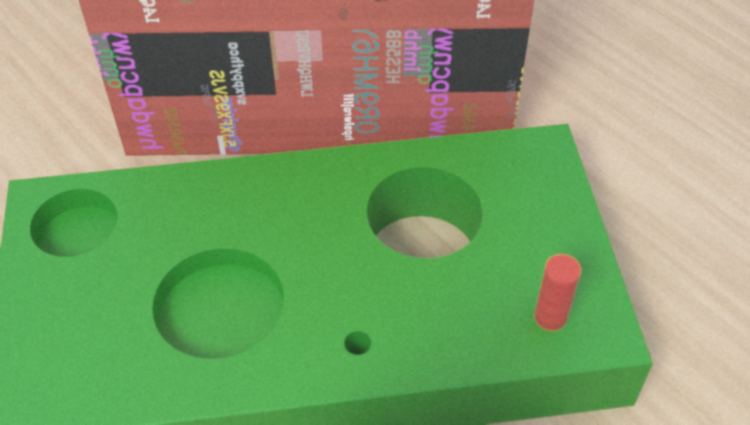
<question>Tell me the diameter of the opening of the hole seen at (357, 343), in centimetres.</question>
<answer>0.7</answer>
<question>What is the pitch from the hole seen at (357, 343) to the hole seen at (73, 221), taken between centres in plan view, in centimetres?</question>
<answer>9.3</answer>
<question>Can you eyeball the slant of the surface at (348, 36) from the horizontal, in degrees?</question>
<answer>90</answer>
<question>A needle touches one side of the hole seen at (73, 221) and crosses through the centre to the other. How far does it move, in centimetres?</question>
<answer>2.5</answer>
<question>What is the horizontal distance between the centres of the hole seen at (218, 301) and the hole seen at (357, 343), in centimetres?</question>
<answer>4.1</answer>
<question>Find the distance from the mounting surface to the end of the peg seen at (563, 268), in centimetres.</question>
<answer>2.3</answer>
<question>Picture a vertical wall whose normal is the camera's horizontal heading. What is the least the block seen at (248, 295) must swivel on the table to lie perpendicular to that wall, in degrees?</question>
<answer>82</answer>
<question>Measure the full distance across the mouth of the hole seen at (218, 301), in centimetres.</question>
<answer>3.6</answer>
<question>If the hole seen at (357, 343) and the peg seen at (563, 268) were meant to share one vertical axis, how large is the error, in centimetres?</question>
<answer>5.3</answer>
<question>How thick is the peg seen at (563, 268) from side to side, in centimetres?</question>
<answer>0.9</answer>
